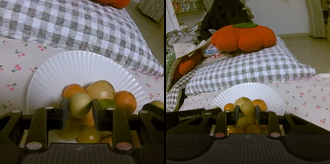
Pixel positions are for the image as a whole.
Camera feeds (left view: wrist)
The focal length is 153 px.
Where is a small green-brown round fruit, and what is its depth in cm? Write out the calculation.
Location: (80, 104)
Opposite edges: (80, 92), (80, 118)
Size in the image = 118 - 92 = 26 px
Physical size ~ 2.7 cm
Depth = focal length * physical size / size in the image = 153 * 2.7 / 26 = 15.9 cm
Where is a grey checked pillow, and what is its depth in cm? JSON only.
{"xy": [35, 16], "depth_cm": 28.1}
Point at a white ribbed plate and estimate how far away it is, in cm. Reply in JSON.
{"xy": [82, 67], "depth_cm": 26.2}
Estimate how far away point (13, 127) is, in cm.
7.2
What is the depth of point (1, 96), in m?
0.206
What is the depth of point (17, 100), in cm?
21.3
